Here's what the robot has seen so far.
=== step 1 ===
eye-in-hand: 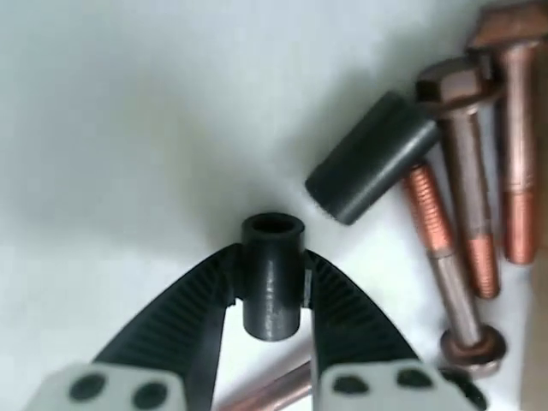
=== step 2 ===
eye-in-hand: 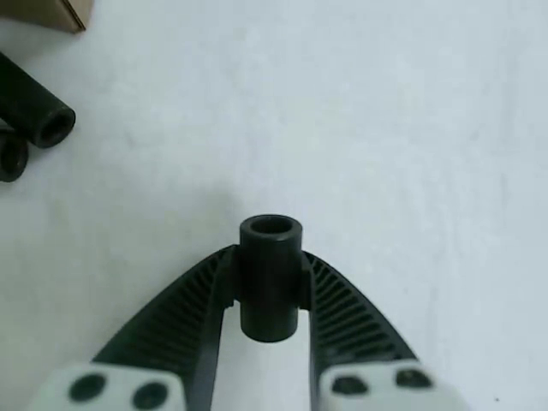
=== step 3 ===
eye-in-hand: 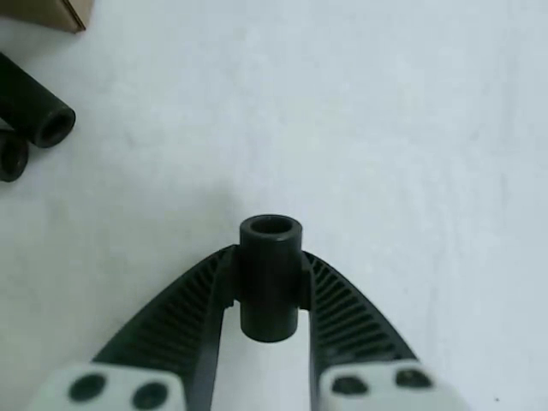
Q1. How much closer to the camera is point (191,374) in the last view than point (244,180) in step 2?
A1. 7.4 cm

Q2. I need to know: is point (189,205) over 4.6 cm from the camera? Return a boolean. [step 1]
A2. True

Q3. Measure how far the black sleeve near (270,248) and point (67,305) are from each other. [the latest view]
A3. 8.2 cm

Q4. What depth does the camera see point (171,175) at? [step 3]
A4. 14.9 cm

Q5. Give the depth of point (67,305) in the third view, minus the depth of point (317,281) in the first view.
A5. 3.0 cm

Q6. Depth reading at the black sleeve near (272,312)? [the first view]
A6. 11.5 cm

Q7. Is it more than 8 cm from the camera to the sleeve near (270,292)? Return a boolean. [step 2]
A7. True

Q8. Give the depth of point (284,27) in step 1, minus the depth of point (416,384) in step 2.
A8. 2.1 cm

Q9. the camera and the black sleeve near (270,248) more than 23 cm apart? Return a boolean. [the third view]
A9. False

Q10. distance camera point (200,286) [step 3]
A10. 10.8 cm

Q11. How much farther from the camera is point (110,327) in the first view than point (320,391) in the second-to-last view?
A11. 5.8 cm

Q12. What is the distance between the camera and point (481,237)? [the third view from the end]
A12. 11.6 cm

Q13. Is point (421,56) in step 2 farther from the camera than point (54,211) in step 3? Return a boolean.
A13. True

